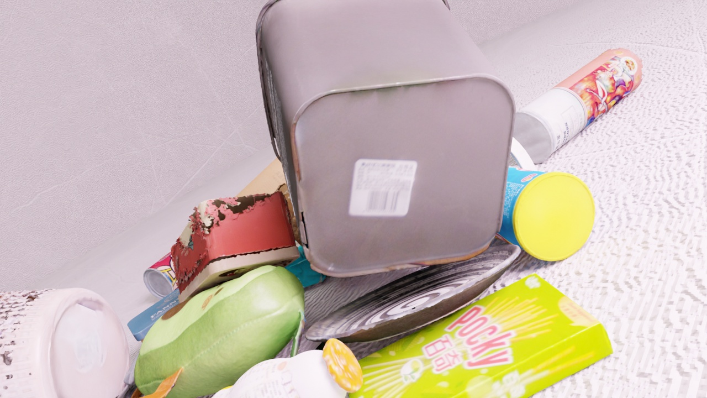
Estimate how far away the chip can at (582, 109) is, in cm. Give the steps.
Edges: (520, 144), (634, 54)
True size across the view: about 19.1 cm
Size in the image = sqrt((634 - 520)^2 + (144 - 54)^2) = 145 px
Focal length: about 510 px
Distance from the camera = focal length * true size / size in the image = 510 * 19.1 / 145 = 67.2 cm
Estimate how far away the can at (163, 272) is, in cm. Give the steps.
Edges: (168, 253), (178, 296)
True size across the view: about 7.6 cm
Size in the image = sqrt((178 - 168)^2 + (296 - 253)^2) = 44 px
Distance from the camera = focal length * true size / size in the image = 510 * 7.6 / 44 = 88.1 cm
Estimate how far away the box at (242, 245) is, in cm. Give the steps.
Edges: (171, 259), (289, 216)
True size across the view: about 12.6 cm
Size in the image = sqrt((289 - 171)^2 + (259 - 216)^2) = 126 px
Distance from the camera = focal length * true size / size in the image = 510 * 12.6 / 126 = 51.0 cm
